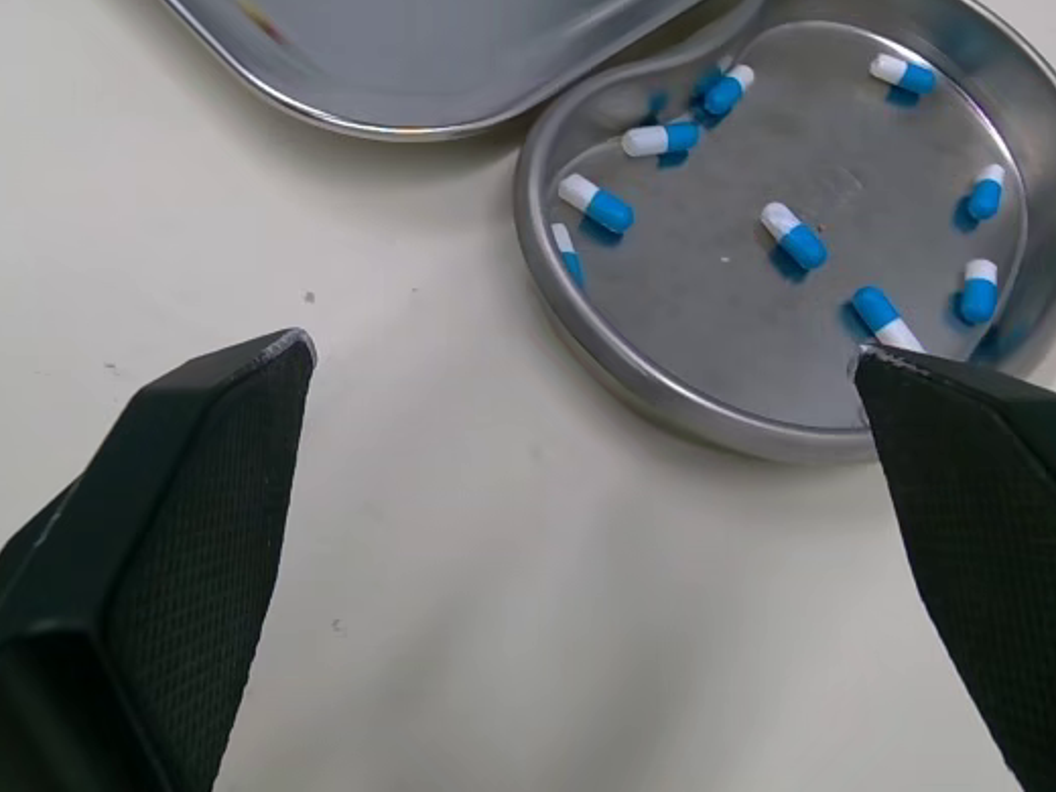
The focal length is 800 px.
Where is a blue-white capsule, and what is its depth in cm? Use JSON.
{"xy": [799, 242], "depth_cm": 20.3}
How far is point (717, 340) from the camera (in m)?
0.192
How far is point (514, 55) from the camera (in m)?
0.232
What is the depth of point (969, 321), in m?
0.204
